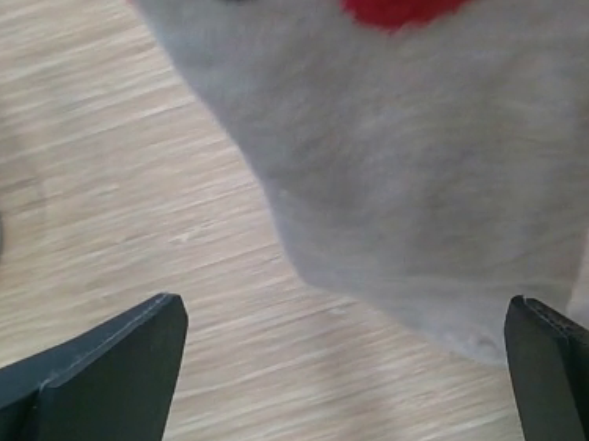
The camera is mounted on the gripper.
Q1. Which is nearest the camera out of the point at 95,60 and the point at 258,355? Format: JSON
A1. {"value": "point at 258,355"}

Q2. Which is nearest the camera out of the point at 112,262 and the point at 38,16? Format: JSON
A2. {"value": "point at 112,262"}

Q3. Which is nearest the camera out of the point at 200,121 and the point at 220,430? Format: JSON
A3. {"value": "point at 220,430"}

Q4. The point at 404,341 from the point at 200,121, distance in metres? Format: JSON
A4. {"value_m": 0.182}

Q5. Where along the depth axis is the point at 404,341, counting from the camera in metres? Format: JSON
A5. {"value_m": 0.304}

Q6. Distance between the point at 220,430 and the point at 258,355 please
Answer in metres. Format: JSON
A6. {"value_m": 0.041}

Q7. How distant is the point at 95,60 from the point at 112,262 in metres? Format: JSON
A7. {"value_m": 0.145}

